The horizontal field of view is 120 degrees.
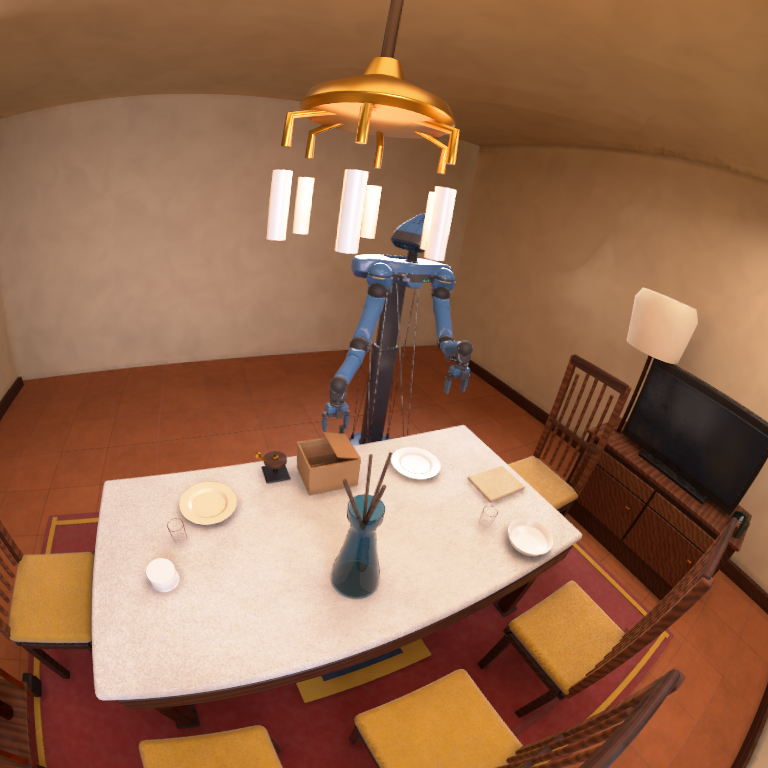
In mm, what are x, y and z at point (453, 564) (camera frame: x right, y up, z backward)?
(277, -720, -1329)

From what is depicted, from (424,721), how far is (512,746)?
1.141 ft

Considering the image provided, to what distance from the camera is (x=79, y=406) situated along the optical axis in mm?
2888

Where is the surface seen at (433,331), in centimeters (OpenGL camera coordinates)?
(77.0, 81.6, -564.1)

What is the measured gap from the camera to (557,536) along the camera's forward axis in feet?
4.918

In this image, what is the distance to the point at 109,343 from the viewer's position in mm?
3493

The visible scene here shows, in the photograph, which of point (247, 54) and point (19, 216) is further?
point (19, 216)

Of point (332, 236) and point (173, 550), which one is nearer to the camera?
point (173, 550)

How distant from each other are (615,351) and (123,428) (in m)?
4.759

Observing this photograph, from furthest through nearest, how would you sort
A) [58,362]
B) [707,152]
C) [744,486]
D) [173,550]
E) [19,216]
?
1. [58,362]
2. [19,216]
3. [707,152]
4. [744,486]
5. [173,550]

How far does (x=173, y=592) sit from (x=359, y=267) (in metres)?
1.763

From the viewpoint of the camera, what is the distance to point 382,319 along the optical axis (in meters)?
2.289

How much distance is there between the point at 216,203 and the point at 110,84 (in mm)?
1837

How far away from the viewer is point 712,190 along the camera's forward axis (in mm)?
1912

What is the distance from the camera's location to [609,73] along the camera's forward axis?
1325 millimetres

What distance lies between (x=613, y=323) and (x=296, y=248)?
360.4 centimetres

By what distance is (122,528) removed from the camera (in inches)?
45.70

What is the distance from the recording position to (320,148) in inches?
142.13

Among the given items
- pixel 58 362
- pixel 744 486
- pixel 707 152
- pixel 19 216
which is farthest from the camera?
pixel 58 362

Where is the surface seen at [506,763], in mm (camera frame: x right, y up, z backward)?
(426, -1319, -732)

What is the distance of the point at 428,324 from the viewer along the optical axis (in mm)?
5533

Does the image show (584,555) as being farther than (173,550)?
Yes

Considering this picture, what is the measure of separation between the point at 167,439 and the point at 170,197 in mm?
2543
